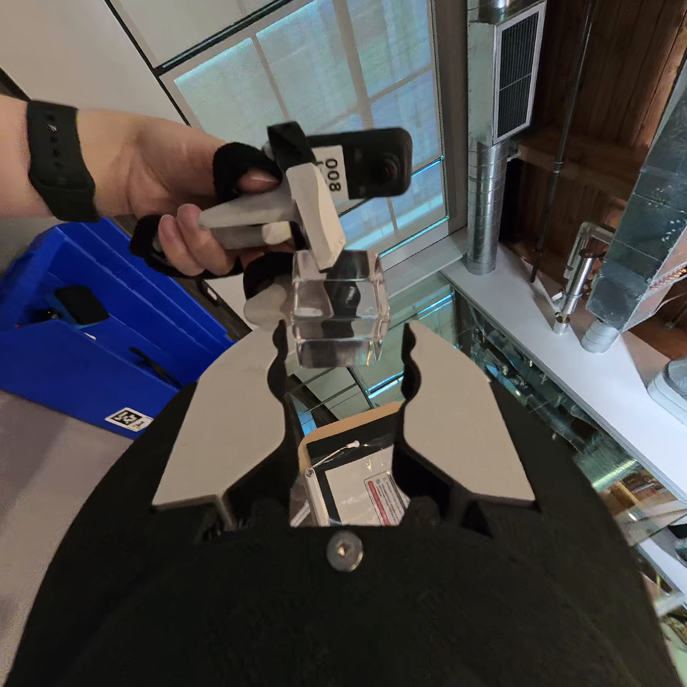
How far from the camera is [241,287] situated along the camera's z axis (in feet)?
10.583

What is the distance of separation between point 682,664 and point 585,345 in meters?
3.647

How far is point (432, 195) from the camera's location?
11.214 feet

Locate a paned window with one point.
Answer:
[319,91]

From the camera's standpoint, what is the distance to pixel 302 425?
3.707 m

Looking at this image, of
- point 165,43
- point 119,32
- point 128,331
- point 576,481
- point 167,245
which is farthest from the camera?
point 165,43

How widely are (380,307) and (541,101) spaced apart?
3571 millimetres

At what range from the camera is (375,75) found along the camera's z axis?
2444 mm

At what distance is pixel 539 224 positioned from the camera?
327.0cm

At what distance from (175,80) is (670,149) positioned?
2.870 meters

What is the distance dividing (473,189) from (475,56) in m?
0.975

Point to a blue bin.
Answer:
(83, 327)

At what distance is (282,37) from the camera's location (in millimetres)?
2099

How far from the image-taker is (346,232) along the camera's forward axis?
10.995 ft

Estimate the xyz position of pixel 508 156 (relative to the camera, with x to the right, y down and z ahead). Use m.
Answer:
(1.466, -1.670, 2.656)

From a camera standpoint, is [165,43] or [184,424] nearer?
[184,424]

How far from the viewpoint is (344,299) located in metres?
0.123

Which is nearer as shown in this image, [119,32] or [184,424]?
[184,424]

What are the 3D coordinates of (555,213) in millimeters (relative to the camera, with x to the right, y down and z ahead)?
(2137, -1316, 3016)

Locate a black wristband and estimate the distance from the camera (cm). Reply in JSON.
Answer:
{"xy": [59, 162], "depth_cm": 17.7}
